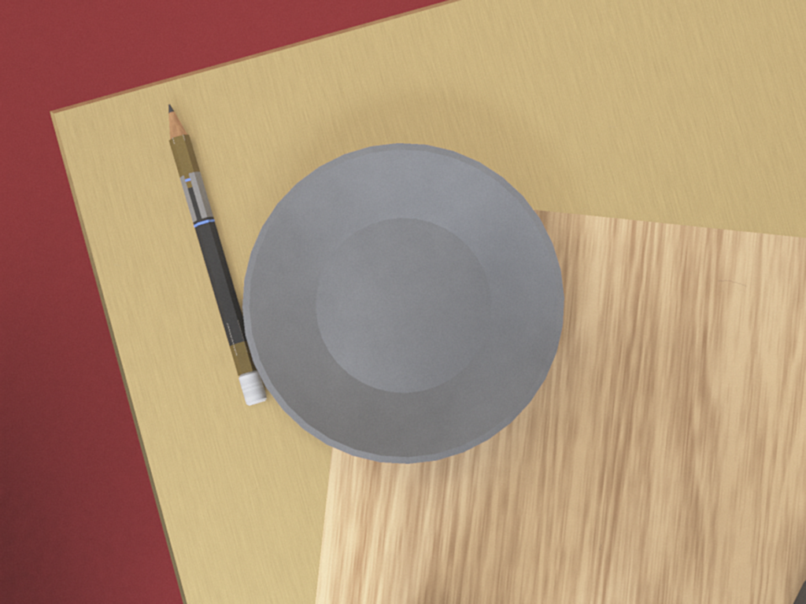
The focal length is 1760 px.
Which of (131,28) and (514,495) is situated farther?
(131,28)

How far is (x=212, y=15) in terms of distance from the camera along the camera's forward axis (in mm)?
1654

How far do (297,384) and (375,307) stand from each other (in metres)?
0.052

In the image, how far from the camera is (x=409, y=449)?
789 millimetres

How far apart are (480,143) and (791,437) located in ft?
0.648

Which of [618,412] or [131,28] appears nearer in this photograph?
[618,412]

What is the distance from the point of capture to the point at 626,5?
822mm

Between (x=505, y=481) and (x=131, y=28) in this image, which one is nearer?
(x=505, y=481)

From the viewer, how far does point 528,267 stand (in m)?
0.799

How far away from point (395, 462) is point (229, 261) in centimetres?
12.2

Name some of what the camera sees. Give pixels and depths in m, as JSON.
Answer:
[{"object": "pencil", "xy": [215, 260], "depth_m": 0.807}]

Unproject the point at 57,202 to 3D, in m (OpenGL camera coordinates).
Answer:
(-0.323, 0.093, -1.644)

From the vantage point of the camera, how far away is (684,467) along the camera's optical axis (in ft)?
2.654

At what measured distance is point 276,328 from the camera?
0.798 metres

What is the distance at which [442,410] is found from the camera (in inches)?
31.52

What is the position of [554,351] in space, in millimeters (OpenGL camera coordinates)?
(68, -22, -789)

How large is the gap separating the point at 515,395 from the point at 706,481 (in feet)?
0.326

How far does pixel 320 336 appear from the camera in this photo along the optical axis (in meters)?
0.809
